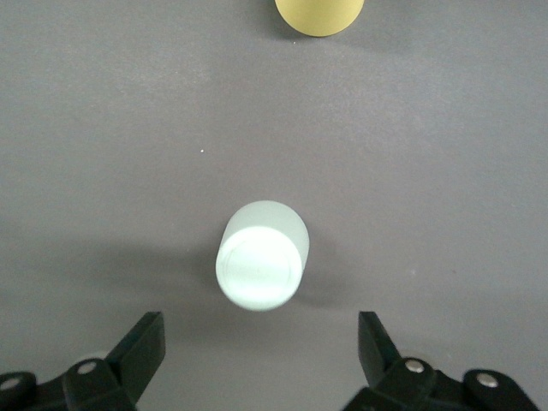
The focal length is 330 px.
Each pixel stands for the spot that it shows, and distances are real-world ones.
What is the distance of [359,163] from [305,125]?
5.7 cm

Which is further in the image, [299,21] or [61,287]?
[61,287]

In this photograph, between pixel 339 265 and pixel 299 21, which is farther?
pixel 339 265

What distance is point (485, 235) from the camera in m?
0.293

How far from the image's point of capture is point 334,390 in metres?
0.311

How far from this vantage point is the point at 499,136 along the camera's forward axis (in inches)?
11.19

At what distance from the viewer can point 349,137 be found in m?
0.287

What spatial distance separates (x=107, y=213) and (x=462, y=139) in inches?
12.63

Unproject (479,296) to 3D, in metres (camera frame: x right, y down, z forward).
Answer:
(0.186, 0.082, 0.299)

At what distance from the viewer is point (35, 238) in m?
0.301

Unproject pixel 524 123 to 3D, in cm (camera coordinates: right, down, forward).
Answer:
(21.4, -7.2, 28.3)

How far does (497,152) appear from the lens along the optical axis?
28.6cm

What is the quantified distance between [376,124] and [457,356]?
227 millimetres

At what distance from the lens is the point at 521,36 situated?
0.904 ft

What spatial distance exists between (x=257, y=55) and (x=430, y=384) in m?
0.266

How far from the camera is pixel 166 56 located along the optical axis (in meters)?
0.282

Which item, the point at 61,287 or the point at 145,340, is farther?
the point at 61,287

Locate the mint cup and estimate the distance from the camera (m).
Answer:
[262, 265], 0.210 m
